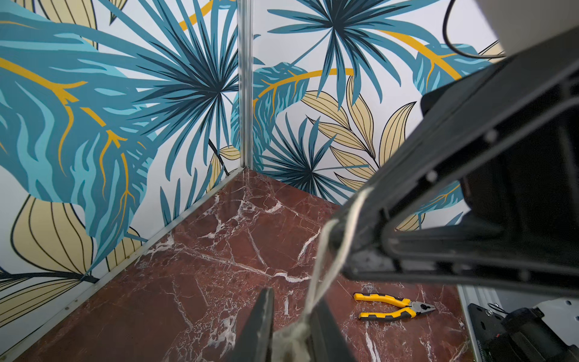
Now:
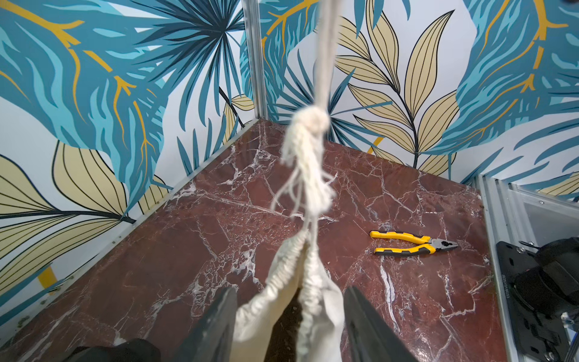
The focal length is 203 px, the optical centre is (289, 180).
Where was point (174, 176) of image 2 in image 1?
[150, 227]
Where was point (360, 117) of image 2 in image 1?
[340, 175]
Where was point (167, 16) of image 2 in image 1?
[168, 79]
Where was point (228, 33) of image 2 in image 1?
[223, 94]
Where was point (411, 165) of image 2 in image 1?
hidden
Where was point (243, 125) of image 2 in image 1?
[228, 173]
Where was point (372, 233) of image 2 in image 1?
[356, 296]
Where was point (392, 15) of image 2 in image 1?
[367, 98]
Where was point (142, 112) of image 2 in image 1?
[128, 163]
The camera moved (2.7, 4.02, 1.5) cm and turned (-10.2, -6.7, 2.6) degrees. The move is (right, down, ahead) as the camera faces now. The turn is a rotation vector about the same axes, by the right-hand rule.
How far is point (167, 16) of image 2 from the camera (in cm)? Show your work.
In image 1: (168, 79)
Lens distortion: small, but non-square pixels can throw off triangulation
Estimated depth ~ 41.7 cm
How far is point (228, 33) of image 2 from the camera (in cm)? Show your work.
In image 1: (223, 94)
Lens distortion: small, but non-square pixels can throw off triangulation
Estimated depth ~ 56.9 cm
